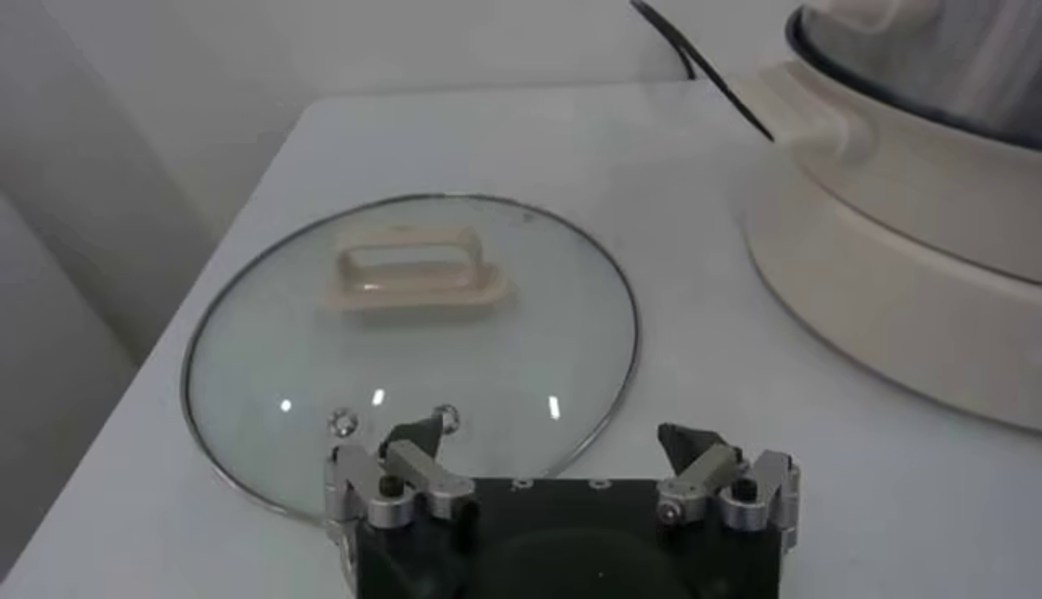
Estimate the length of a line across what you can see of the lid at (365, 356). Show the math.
Real size ≈ 26.7 cm
Opposite edges: (183, 391), (634, 306)
Apparent size = √((634 − 183)² + (391 − 306)²) = 459 px
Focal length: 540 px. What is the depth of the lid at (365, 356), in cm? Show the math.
Depth = focal length × real size ÷ apparent size = 540 × 26.7 ÷ 459 = 31.4 cm
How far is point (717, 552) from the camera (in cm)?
13.7
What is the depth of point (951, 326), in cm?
25.2
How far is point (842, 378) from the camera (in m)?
0.298
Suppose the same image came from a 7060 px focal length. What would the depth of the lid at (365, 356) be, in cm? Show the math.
Depth = focal length × real size ÷ apparent size = 7060 × 26.7 ÷ 459 = 410.7 cm
